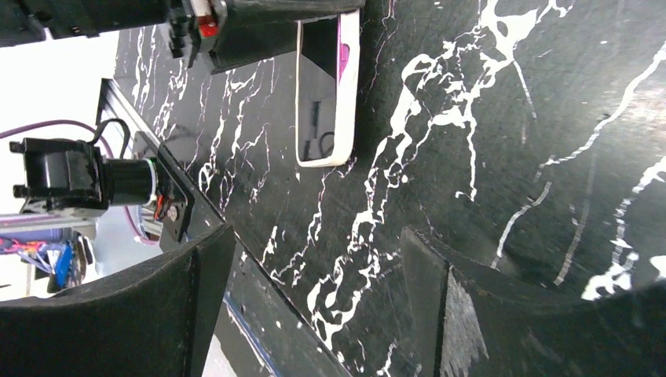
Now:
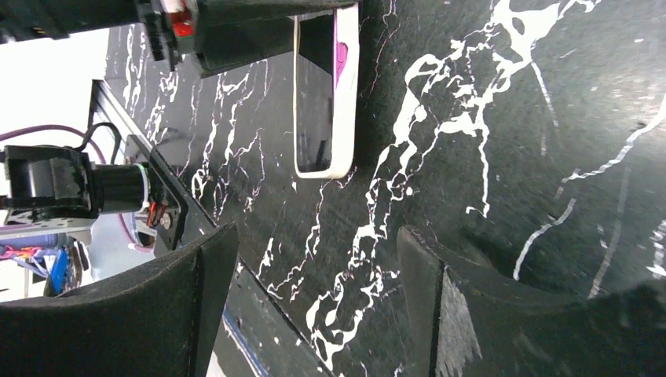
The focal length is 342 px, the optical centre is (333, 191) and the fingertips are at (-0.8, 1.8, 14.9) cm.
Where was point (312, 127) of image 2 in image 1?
[314, 121]
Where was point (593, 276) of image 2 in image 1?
[565, 250]
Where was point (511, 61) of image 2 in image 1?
[496, 60]
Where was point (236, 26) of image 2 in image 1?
[247, 28]
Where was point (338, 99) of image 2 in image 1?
[341, 94]
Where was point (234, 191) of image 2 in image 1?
[240, 183]
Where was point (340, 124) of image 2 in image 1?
[341, 117]
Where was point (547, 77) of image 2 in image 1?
[527, 74]
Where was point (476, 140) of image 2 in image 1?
[465, 131]
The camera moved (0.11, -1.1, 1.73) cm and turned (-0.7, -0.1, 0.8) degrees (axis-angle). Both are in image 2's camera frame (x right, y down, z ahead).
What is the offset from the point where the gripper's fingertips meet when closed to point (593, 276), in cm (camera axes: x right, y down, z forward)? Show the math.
Match in image 1: (565, 250)
Lens distortion: small
With the camera's turn undone = (565, 250) rotated by (0.7, 0.1, -0.8) degrees = (566, 243)
Parallax in y = 243 - 276 = -33 px
Pixels from centre = 243 - 191 = 52 px
Depth = (focal length · move down - pixels from centre · move ahead) / parallax = (342 · (-1.1) - 52 · 1.73) / (-33) = (-376.2 - 89.96) / (-33) = -466.16 / (-33) = 14.1 cm
Right of the camera ≈ 10.9 cm
Down from the camera ≈ 3.5 cm
From the fingertips = (right, down, depth) - fingertips = (10.9, 3.5, 14.1) - (-0.8, 1.8, 14.9) = (11.7, 1.7, -0.8) cm
Between the fingers? no
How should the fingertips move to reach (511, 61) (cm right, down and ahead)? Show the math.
Match in image 1: (496, 60)
Lens distortion: small
With the camera's turn undone = (496, 60) rotated by (0.7, 0.1, -0.8) degrees = (496, 53)
Parallax in x = 496 - 511 = -15 px
Pixels from centre = 496 - 333 = 163 px
Depth = (focal length · move right - pixels from centre · move ahead) / parallax = (342 · 0.11 - 163 · 1.73) / (-15) = (37.62 - 281.99) / (-15) = -244.37 / (-15) = 16.3 cm
Right of the camera ≈ 8.6 cm
Down from the camera ≈ -6.3 cm
From the fingertips = (right, down, depth) - fingertips = (8.6, -6.3, 16.3) - (-0.8, 1.8, 14.9) = (9.4, -8.1, 1.4) cm
Between the fingers? no
